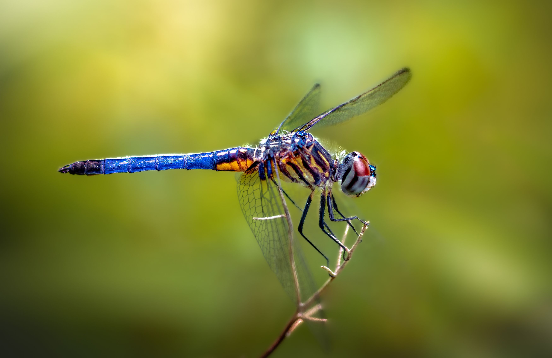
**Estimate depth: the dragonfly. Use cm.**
around 4.7 cm

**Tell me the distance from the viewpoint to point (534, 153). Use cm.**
around 6.6 cm

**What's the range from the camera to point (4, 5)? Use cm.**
around 6.8 cm

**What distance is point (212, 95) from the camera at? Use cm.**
around 7.1 cm

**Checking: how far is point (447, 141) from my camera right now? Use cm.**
around 6.6 cm

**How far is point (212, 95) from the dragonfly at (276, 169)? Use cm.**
around 3.0 cm

